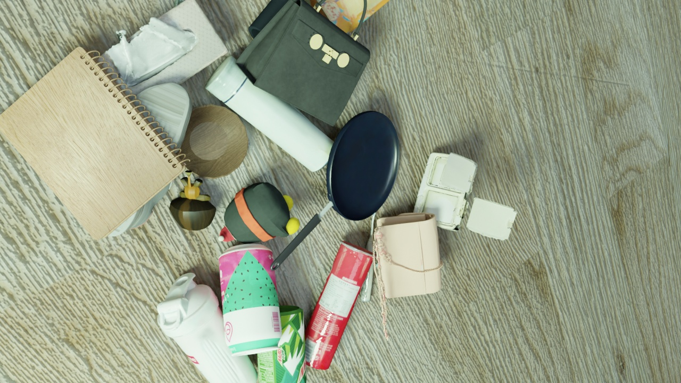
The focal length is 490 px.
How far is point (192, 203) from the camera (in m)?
0.74
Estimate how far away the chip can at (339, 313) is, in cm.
90.7
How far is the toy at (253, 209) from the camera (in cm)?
80.3
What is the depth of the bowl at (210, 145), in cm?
77.9
